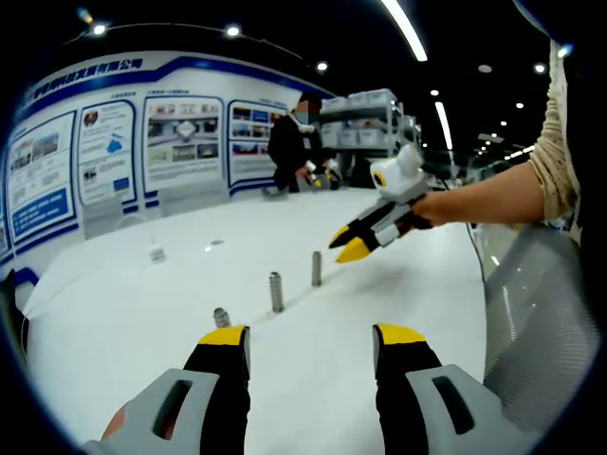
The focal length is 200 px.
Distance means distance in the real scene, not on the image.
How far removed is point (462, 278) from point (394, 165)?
25.9cm

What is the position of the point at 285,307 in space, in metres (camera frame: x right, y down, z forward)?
(-0.031, 0.104, 0.264)

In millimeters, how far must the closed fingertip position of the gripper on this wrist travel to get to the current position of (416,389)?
78

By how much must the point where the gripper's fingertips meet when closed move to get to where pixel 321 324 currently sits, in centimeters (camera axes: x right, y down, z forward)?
(1.4, 5.6, 11.6)

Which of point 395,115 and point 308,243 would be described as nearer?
point 308,243

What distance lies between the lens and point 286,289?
0.307 m

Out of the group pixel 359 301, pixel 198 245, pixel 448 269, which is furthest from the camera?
pixel 198 245

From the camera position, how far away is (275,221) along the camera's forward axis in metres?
0.701

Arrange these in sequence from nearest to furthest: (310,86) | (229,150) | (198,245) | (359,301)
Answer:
(359,301) < (198,245) < (229,150) < (310,86)

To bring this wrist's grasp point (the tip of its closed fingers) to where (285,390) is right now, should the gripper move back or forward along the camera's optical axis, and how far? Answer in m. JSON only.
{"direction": "forward", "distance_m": 0.027}

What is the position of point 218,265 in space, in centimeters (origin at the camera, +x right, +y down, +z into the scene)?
(-18.0, 6.7, 37.5)

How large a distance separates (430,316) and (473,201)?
17.8 cm

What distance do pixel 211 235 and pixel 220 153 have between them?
1.873 m

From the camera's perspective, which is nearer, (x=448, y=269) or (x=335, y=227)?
(x=448, y=269)

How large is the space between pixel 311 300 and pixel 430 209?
22.3 centimetres

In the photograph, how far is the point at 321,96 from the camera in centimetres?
299.0

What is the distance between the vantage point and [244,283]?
0.319 m

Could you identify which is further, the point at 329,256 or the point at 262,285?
the point at 329,256

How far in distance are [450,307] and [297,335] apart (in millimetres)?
228

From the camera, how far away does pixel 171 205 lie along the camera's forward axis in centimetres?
87.2

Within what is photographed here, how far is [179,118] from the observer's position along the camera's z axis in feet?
5.041

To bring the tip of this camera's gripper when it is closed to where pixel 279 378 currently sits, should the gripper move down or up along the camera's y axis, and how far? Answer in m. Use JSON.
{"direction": "down", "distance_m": 0.083}

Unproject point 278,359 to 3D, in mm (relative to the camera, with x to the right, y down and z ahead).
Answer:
(-31, 133, 179)

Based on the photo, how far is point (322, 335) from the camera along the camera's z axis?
0.215 metres

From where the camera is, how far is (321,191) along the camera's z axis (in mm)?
1525

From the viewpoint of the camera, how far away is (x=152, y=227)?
64.8 centimetres

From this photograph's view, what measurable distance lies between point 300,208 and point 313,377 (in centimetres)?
79.8
